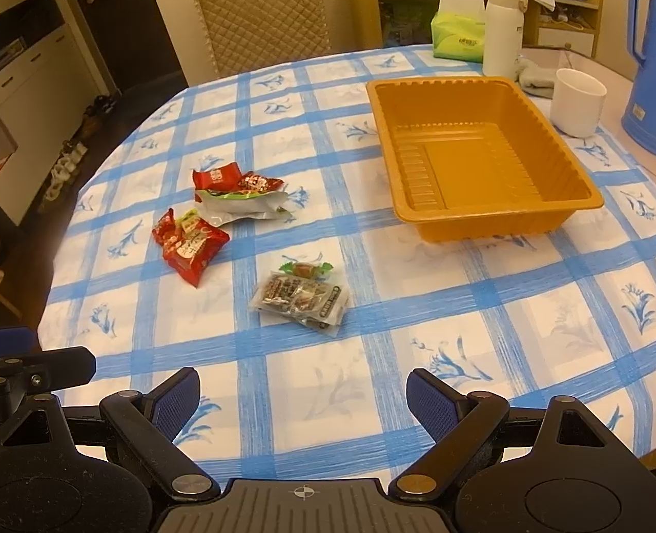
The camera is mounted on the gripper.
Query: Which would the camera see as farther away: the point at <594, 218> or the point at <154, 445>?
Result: point at <594, 218>
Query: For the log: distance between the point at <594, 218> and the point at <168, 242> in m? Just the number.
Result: 0.502
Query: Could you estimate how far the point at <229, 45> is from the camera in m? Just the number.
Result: 1.158
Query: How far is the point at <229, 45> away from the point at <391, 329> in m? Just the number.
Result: 1.240
